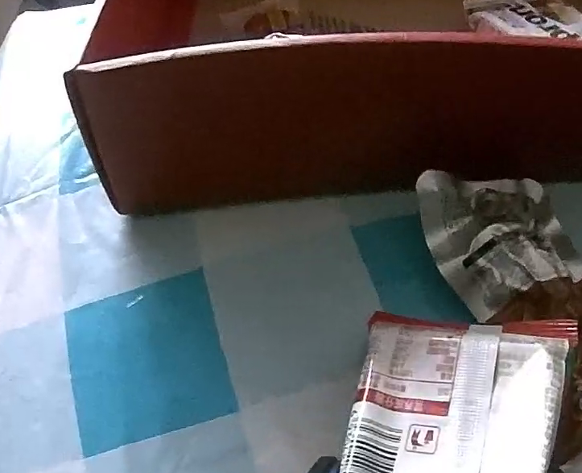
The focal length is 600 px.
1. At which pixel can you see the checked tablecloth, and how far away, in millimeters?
(53, 354), 197 mm
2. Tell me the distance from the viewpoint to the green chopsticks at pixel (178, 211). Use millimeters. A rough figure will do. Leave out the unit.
green chopsticks not visible
